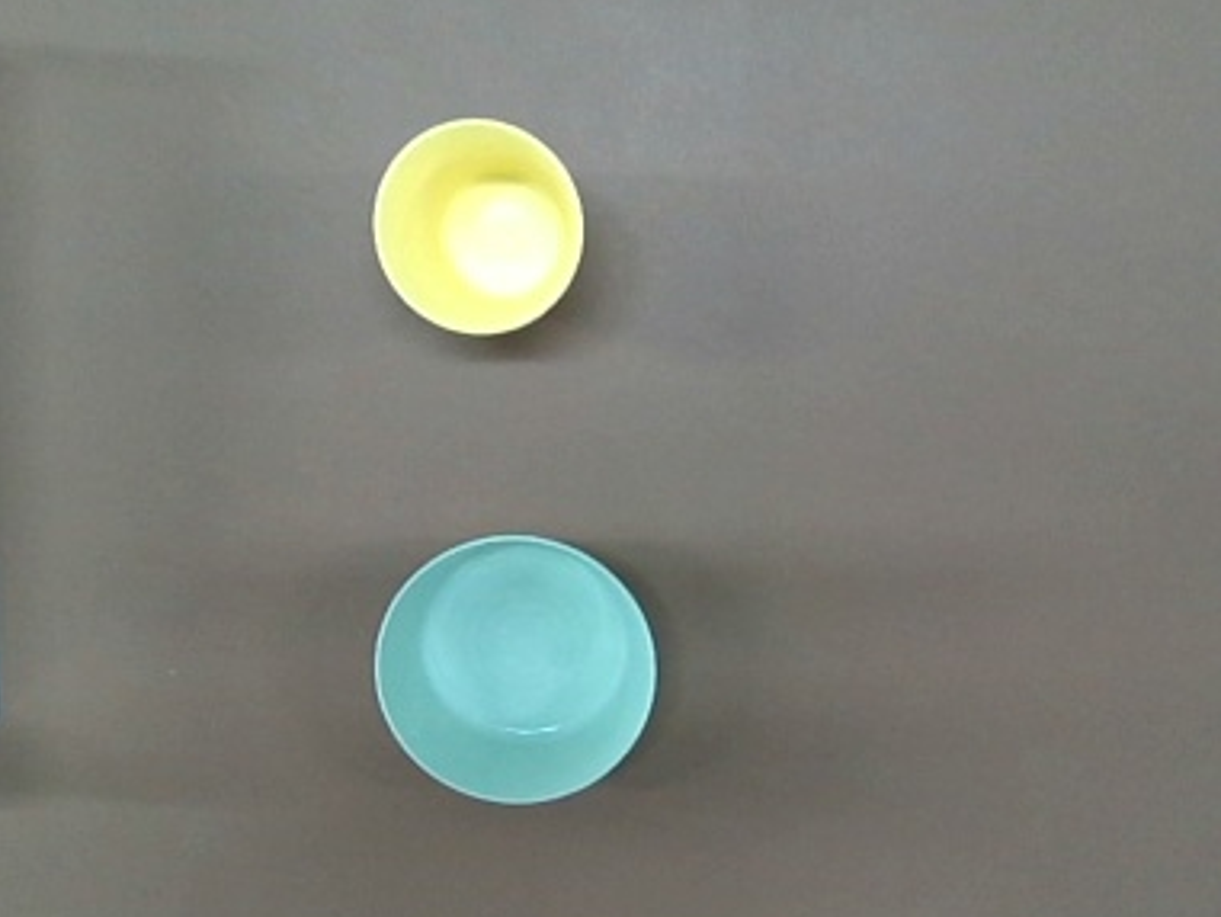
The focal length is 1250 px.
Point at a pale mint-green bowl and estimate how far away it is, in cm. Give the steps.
Position in the image: (514, 646)
Endpoints: (376, 670), (655, 670)
Apparent size = 655 - 376 = 279 px
Actual size ~ 12.4 cm
Depth = focal length * actual size / apparent size = 1250 * 12.4 / 279 = 55.6 cm
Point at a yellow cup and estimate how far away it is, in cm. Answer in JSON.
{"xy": [479, 210], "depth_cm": 53.1}
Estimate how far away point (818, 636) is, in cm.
58.2
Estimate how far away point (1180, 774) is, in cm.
60.2
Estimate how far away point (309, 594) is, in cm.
57.2
